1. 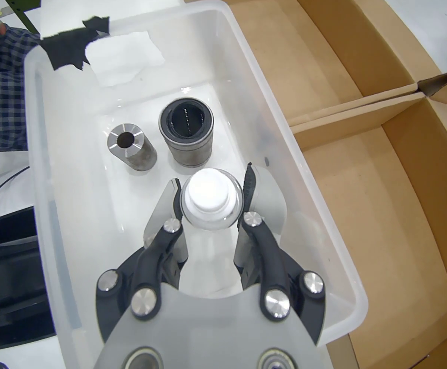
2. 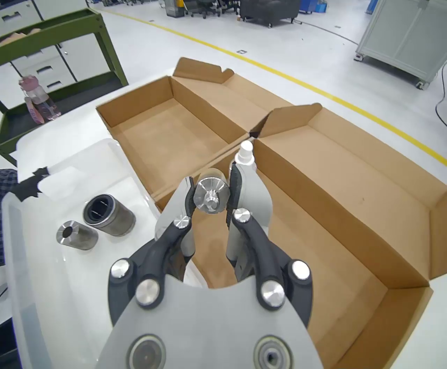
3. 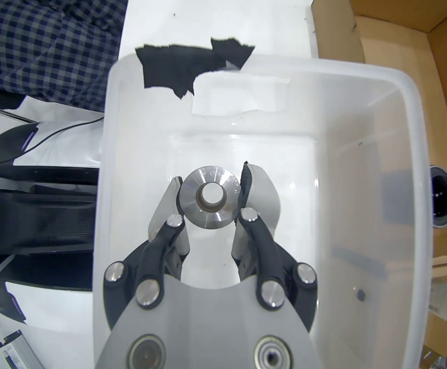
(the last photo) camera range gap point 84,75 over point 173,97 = 23.3 cm.
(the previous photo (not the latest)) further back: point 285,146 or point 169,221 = Point 285,146.
